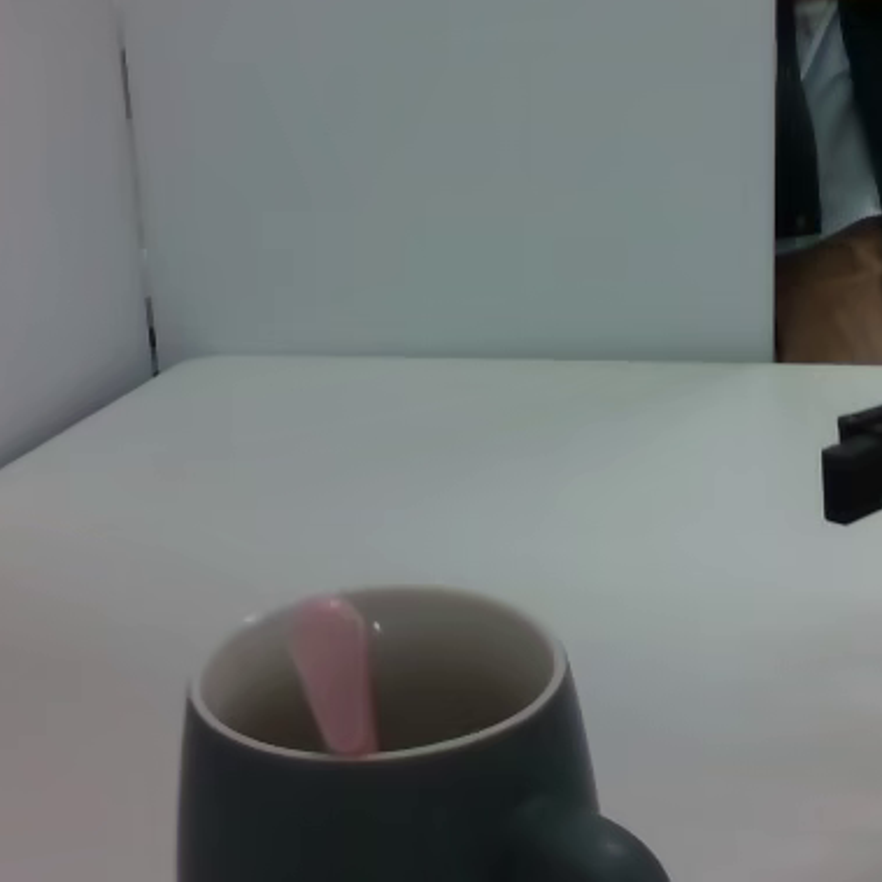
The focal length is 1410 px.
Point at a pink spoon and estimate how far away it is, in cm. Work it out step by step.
Location: (329, 631)
Endpoints: (301, 680), (368, 673)
Apparent size = √((368 - 301)² + (680 - 673)²) = 67 px
True size ≈ 1.6 cm
Distance from the camera = focal length · true size / apparent size = 1410 · 1.6 / 67 = 33.7 cm
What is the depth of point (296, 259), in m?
0.90
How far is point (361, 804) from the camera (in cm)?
26.5
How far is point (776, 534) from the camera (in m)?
0.58
